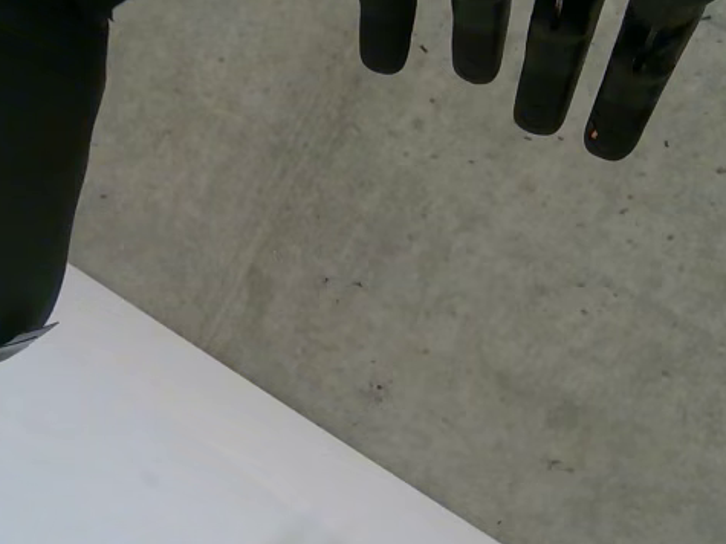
Query: Kindly provide the distance between the point at (685, 51) and the point at (127, 188). In metres, please.
Result: about 0.636 m
Query: Find the distance between the point at (124, 153) and the camera. In metres, please.
Result: about 0.748 m
Query: what is distance of the point at (318, 422) to the camera
In metres, please.
Result: about 0.696 m
Query: In this picture, how far from the camera is the point at (685, 51)? In metres, please.
Result: about 0.578 m
Query: Relative to the camera, is the point at (66, 401) farther off than the point at (717, 332)?
Result: no
Query: How far from the point at (318, 422) is the point at (303, 497)? In metres, please.
Result: about 0.160 m
Query: What's the camera's distance to the point at (303, 497)? In metres, please.
Result: about 0.538 m
Query: Work out how far the point at (124, 153) is from the point at (66, 401). In metres, please.
Result: about 0.364 m
